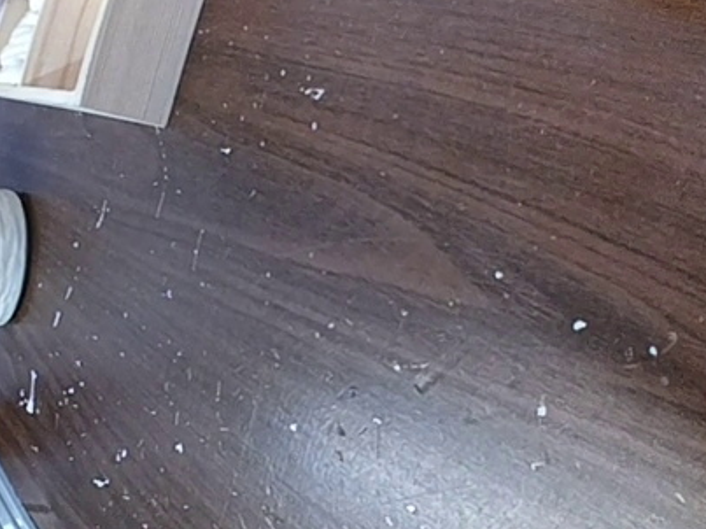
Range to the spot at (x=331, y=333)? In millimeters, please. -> 202
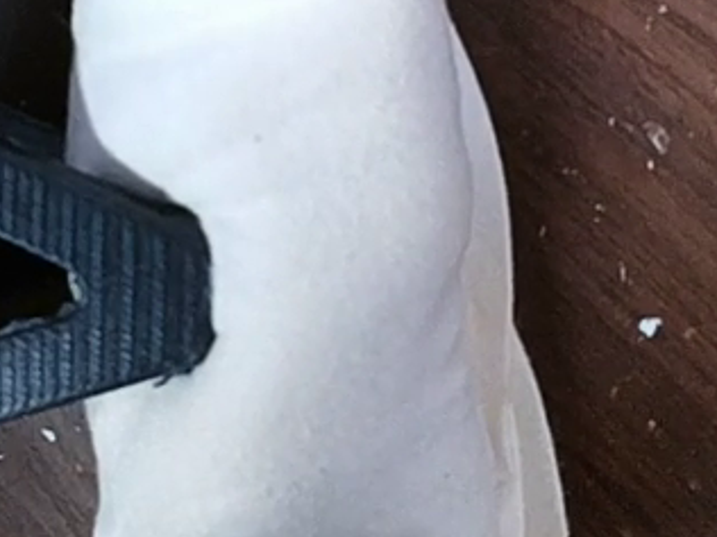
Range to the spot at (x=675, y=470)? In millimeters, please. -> 112
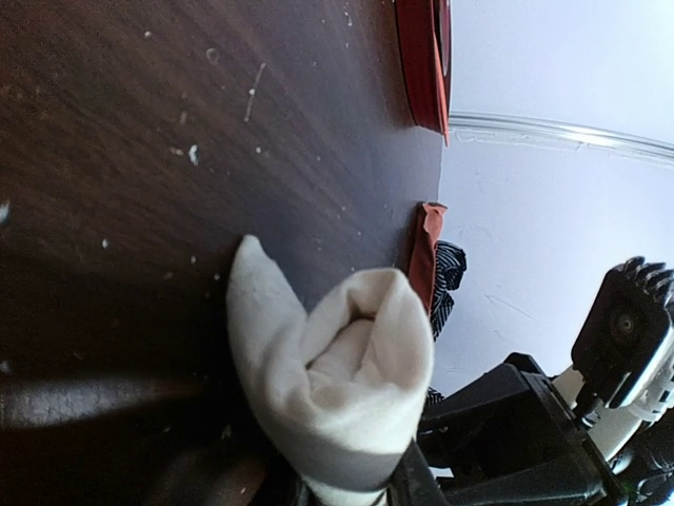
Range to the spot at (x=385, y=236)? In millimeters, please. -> 246
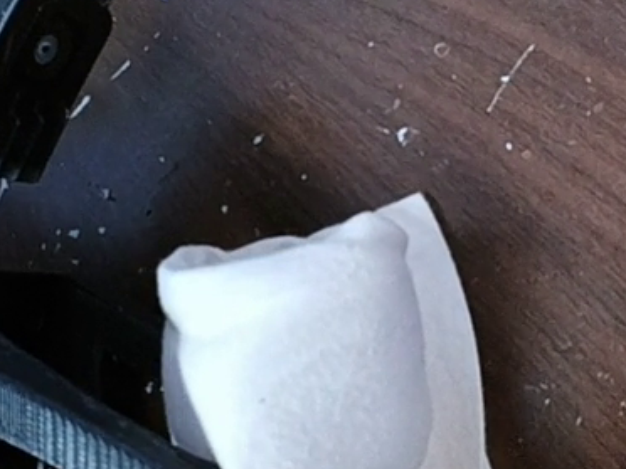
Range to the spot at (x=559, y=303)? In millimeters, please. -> 100
